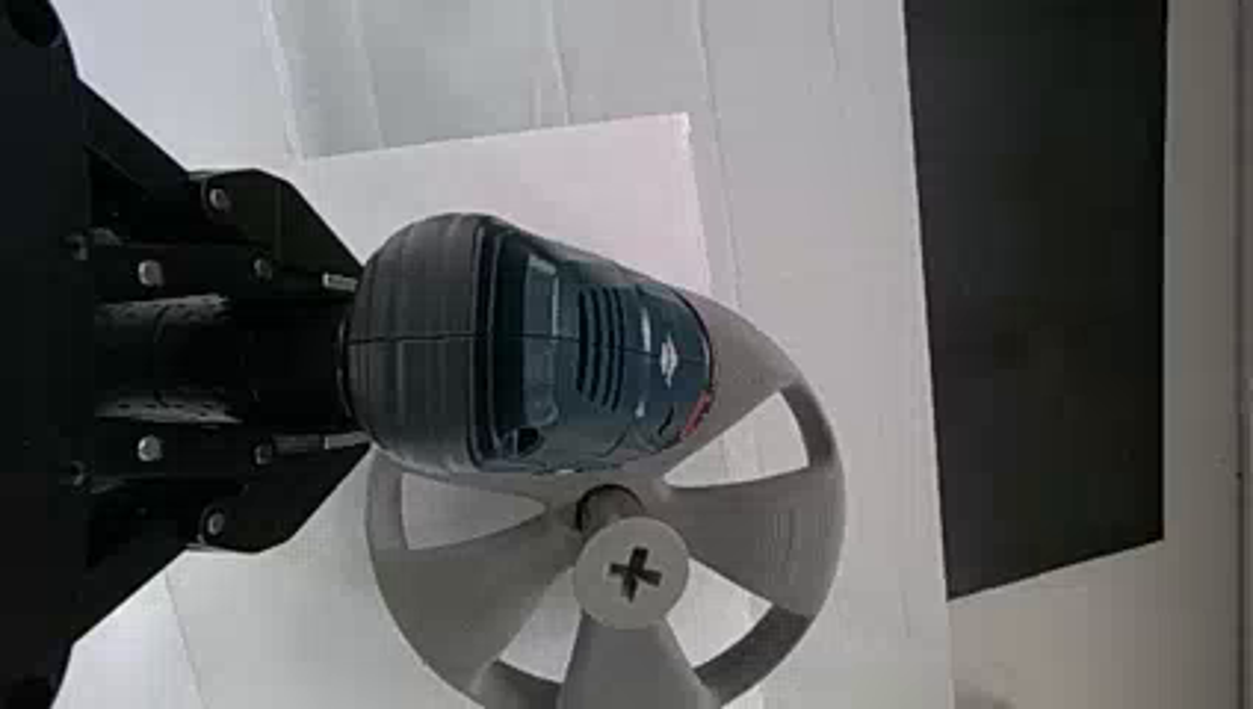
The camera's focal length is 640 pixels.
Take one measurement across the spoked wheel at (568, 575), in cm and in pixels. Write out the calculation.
Actual size ~ 27.9 cm
Edges: (424, 655), (831, 432)
Size in the image = sqrt((831 - 424)**2 + (655 - 432)**2) = 464 px
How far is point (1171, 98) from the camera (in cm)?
122.4
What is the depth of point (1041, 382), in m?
1.27
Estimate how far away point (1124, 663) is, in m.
1.44
